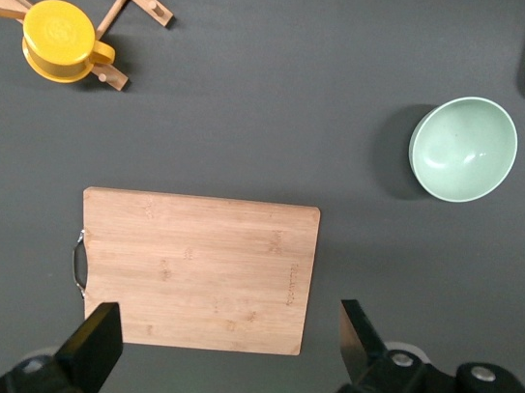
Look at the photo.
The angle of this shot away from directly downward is 15 deg.
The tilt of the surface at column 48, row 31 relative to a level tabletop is 27 deg.
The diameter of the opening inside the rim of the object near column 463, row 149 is 12.2 centimeters.
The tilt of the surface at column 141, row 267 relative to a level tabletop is 1 deg.
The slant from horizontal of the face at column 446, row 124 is 13 deg.
